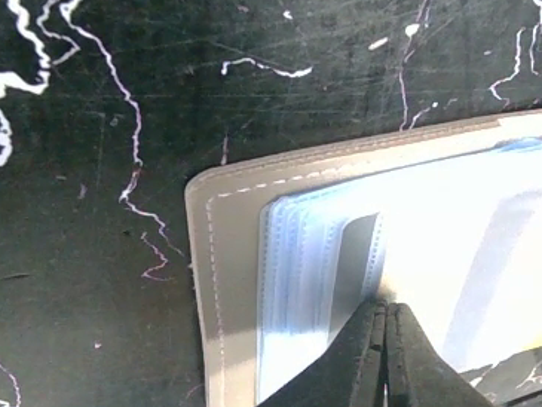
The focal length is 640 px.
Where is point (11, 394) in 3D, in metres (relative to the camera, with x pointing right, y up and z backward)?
(-0.052, -0.039, -0.141)

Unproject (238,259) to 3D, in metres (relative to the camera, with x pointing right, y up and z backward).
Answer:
(-0.006, -0.011, -0.124)

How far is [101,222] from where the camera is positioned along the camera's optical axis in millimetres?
107

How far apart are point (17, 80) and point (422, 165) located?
68mm

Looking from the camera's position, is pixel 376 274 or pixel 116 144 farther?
pixel 376 274

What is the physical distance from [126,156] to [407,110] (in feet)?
0.15

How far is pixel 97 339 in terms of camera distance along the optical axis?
13.5cm

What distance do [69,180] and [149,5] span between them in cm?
3.1

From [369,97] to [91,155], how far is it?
0.04m

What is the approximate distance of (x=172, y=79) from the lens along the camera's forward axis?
8.9 centimetres

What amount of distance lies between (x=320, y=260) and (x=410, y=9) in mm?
58

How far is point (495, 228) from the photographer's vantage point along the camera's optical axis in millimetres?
141

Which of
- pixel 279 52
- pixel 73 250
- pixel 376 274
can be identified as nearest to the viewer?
pixel 279 52

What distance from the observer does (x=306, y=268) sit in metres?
0.13

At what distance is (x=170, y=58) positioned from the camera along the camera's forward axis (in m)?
0.09

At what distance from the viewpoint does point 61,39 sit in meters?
0.08

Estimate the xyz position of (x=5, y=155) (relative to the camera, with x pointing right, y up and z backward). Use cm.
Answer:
(-3.4, 0.6, -9.1)

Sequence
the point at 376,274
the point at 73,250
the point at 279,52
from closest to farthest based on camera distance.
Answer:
the point at 279,52 → the point at 73,250 → the point at 376,274

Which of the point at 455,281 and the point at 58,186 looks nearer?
the point at 58,186

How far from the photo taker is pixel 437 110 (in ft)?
0.36

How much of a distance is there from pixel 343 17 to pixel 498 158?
5.1cm

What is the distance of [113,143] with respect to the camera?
0.10m

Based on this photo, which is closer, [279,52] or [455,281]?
[279,52]
